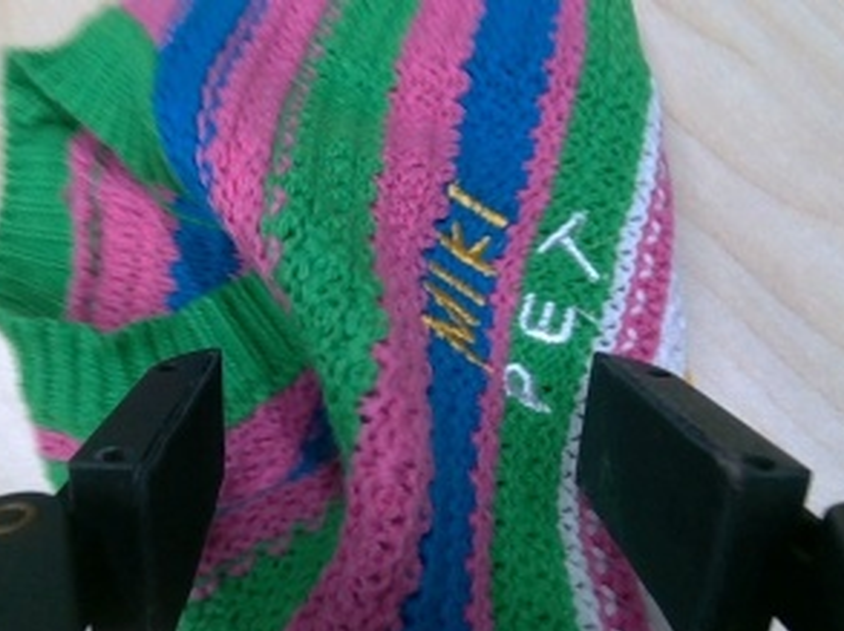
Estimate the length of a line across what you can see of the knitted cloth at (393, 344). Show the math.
Real size ≈ 11.4 cm
Edges: (12, 344), (678, 344)
Apparent size = 678 − 12 = 666 px
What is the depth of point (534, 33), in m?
0.122
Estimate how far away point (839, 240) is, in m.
0.129
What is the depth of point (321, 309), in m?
0.089
